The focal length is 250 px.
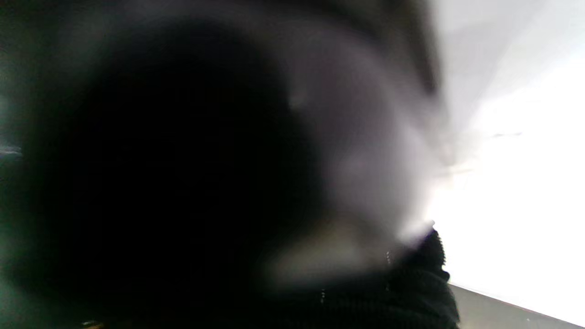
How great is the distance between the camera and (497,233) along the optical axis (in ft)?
0.497

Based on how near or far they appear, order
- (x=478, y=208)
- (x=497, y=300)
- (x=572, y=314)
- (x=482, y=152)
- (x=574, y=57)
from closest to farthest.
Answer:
(x=574, y=57) < (x=482, y=152) < (x=478, y=208) < (x=572, y=314) < (x=497, y=300)

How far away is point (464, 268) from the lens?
281 mm

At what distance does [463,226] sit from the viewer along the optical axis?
0.166 m

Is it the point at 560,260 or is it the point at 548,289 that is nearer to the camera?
the point at 560,260

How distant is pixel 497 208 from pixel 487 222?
0.024 meters

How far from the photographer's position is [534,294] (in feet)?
0.859

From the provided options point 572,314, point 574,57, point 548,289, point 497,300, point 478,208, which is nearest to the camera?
point 574,57

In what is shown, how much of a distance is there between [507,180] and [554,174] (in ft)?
0.048

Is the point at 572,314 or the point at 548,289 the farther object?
the point at 572,314

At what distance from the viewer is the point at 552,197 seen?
0.099 m

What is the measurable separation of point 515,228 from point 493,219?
13mm

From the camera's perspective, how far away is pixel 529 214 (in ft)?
0.381

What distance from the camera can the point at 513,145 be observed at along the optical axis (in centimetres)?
8.4

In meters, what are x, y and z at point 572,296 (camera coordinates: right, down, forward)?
(0.251, 0.114, 0.214)

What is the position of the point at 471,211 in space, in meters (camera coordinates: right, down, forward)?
(0.102, 0.024, 0.139)

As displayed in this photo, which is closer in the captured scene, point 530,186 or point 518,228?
point 530,186

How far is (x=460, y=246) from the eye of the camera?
0.679 feet

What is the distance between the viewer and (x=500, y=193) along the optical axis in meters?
0.111

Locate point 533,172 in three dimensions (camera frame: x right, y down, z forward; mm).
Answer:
(90, 1, 91)

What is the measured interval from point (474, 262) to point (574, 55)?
24.3 cm

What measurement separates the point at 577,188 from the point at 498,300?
0.435 metres

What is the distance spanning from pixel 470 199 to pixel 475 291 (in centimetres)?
40.5
